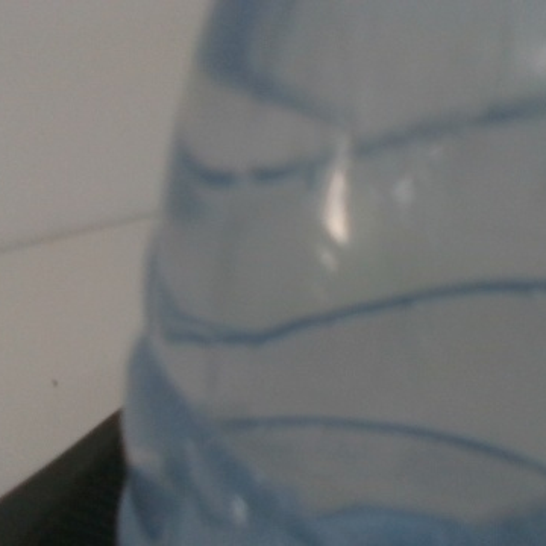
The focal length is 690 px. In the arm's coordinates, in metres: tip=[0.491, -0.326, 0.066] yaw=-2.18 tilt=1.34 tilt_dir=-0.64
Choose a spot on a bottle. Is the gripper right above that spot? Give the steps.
Bottle: at (466, 288)
Where the gripper would land: (356, 513)
Offset right in the picture ≈ 0.054 m
Offset up in the picture ≈ 0.143 m
Picture right, in the arm's axes = (cos(yaw), sin(yaw)) = (cos(-2.18), sin(-2.18)) = (-0.572, -0.820)
Picture up, in the arm's axes = (-sin(yaw), cos(yaw)) = (0.820, -0.572)
Move = offset right * picture right + offset up * picture up = 0.054 * (-0.572, -0.820) + 0.143 * (0.820, -0.572) = (0.086, -0.126) m
Goal = tip + move = (0.491, -0.326) + (0.086, -0.126) = (0.577, -0.452) m
Length of the move = sqrt(0.086^2 + (-0.126)^2) = 0.153 m
Lined up (within 0.02 m)? 0.153 >= 0.02, so no
